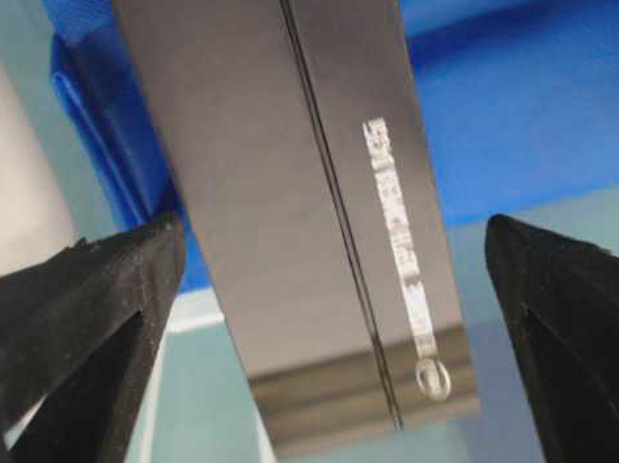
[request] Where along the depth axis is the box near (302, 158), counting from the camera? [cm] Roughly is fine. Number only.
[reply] 17
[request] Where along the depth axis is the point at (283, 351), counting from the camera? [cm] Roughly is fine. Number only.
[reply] 19
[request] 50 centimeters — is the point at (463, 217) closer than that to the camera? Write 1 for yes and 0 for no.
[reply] 1
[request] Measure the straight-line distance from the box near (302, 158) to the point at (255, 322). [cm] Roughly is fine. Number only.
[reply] 4
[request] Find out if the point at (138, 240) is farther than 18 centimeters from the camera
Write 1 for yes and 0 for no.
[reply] 0
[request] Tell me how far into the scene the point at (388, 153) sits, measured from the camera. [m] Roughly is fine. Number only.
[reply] 0.17
